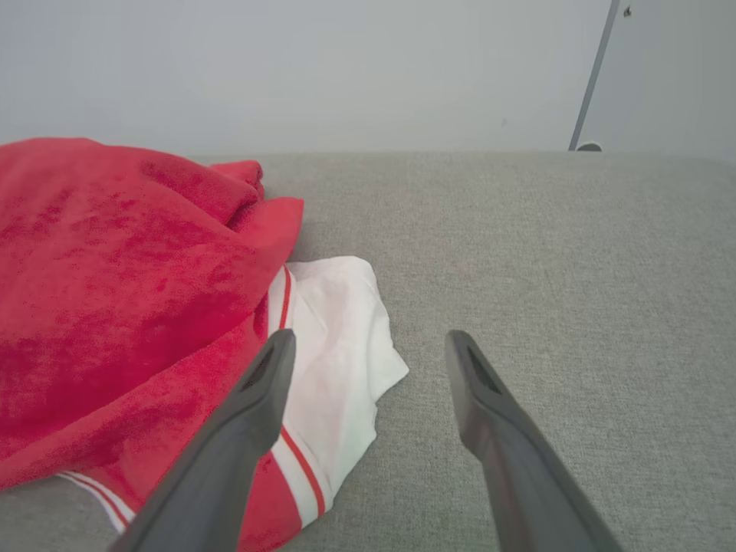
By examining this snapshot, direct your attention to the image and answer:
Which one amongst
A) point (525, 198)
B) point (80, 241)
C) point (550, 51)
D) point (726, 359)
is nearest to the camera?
point (80, 241)

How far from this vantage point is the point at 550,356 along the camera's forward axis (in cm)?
21.0

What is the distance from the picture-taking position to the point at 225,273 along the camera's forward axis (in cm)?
17.1

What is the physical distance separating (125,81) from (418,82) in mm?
440

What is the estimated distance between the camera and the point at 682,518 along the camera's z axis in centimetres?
15.6

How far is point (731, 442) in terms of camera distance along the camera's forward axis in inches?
6.87

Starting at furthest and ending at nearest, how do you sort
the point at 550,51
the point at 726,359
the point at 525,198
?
the point at 550,51
the point at 525,198
the point at 726,359

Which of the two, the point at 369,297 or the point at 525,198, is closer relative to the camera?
the point at 369,297

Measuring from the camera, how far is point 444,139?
1.922ft

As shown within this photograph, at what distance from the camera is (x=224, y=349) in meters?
0.174

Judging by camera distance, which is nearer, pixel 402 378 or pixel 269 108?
pixel 402 378

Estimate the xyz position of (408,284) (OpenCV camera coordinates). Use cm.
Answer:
(2.7, 0.6, 25.2)

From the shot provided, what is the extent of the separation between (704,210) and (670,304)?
130 mm

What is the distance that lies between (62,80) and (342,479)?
0.722 meters

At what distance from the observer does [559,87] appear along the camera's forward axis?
1.711 ft

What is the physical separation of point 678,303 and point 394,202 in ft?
0.680

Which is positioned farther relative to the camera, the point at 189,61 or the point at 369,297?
the point at 189,61

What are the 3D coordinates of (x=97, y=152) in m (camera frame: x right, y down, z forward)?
(-0.119, -0.054, 0.164)

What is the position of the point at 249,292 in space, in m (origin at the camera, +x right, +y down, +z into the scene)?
(-0.056, 0.008, 0.180)

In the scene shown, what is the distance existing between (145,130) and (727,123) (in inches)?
35.71

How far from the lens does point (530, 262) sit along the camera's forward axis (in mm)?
260

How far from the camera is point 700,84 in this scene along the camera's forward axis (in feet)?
1.685

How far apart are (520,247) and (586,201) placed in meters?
0.091
